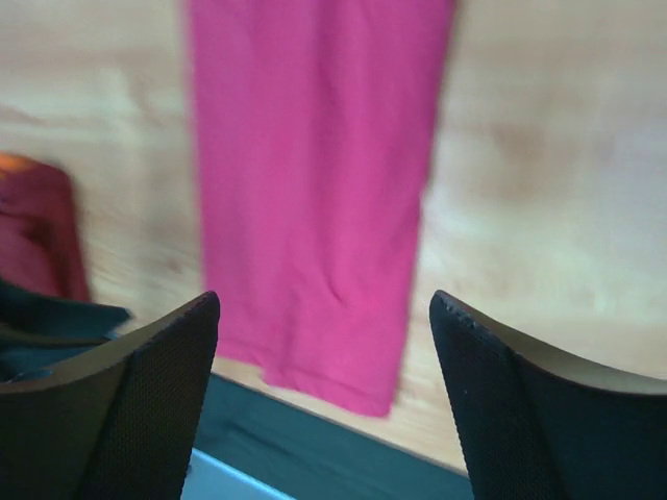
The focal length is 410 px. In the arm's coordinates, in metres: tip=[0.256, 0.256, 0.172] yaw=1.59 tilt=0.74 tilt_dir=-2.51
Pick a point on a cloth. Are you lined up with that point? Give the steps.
Cloth: at (316, 91)
Spot straight below the gripper: (430, 223)
Gap right in the image: about -0.082 m
Gap up in the image: about 0.088 m
Image right, in the arm's axes = (cos(yaw), sin(yaw)) = (cos(1.59), sin(1.59)) = (-0.019, 1.000)
Image up, in the arm's axes = (-sin(yaw), cos(yaw)) = (-1.000, -0.019)
Move = gap right * image right + gap up * image up = -0.082 * (-0.019, 1.000) + 0.088 * (-1.000, -0.019) = (-0.086, -0.084) m
Goal = tip + move = (0.256, 0.256) + (-0.086, -0.084) = (0.170, 0.172) m
Distance to move = sqrt((-0.086)^2 + (-0.084)^2) = 0.120 m
Lined up (within 0.02 m)? 0.120 >= 0.02, so no
